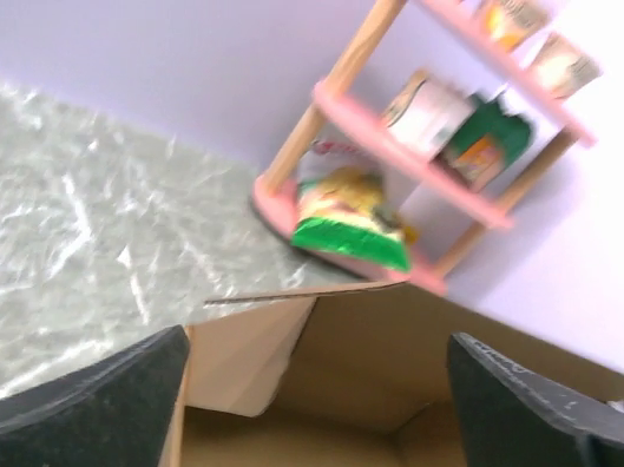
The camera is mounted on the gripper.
The along-axis distance from the fingertips to the box at (x=317, y=454) works out to 6.4 cm.
